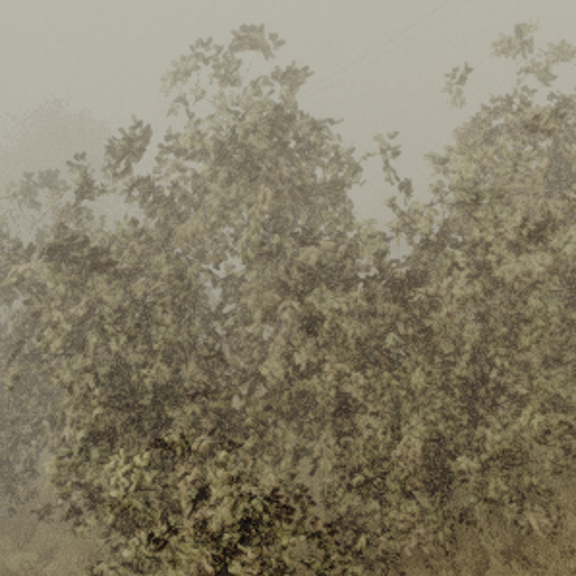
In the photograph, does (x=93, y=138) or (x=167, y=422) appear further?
(x=93, y=138)

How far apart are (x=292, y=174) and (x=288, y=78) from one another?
63.8 inches

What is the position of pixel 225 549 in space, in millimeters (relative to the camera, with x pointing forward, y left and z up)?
(5396, 559, -2005)

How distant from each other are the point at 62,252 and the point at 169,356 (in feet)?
8.06

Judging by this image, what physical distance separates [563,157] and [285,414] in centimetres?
566

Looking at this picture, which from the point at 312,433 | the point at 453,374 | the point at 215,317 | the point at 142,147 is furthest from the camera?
the point at 215,317

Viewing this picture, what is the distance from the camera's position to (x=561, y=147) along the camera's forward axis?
927 cm

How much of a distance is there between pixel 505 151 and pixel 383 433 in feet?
11.5

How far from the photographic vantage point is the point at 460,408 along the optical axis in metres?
8.34

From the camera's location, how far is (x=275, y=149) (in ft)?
29.9

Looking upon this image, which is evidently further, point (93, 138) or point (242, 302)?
point (93, 138)

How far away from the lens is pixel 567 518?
858cm

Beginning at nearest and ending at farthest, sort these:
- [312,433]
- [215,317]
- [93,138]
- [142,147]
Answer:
1. [142,147]
2. [312,433]
3. [215,317]
4. [93,138]

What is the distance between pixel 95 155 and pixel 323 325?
28.2 m

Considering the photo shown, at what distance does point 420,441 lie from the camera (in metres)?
7.78

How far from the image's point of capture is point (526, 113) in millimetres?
8653

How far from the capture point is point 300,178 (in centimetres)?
952

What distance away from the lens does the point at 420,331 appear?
27.6ft

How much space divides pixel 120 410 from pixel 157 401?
771mm

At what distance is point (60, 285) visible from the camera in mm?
8453

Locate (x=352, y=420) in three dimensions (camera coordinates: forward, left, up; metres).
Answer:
(8.30, -0.70, -1.53)

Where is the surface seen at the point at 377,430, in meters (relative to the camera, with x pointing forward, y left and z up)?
(8.26, -0.99, -1.61)

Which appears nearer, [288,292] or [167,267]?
[167,267]
